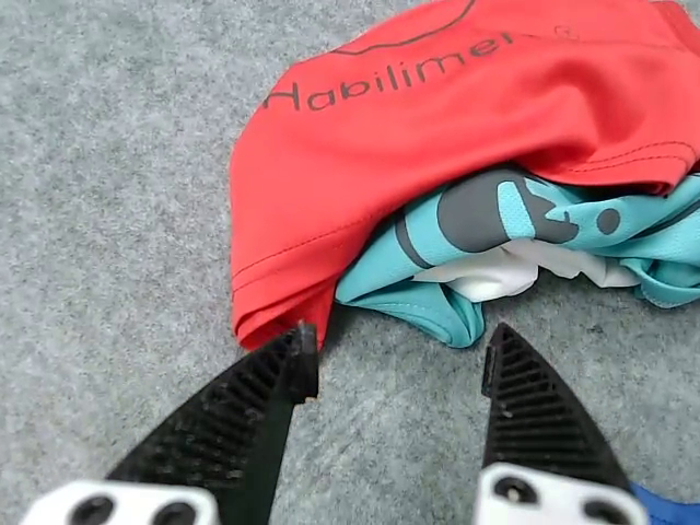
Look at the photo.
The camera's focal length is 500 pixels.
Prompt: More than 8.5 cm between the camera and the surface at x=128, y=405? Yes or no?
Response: yes

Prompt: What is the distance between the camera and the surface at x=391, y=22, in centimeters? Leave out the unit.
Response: 22.4

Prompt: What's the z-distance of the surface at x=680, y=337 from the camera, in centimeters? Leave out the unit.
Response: 22.1

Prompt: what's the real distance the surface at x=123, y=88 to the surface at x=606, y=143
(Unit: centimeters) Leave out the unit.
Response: 21.3

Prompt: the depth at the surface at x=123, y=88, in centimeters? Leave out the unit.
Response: 24.1

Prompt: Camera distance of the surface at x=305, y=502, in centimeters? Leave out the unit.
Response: 19.3

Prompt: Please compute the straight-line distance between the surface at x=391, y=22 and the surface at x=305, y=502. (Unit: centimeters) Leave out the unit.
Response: 20.6

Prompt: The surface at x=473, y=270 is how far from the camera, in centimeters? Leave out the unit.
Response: 19.1

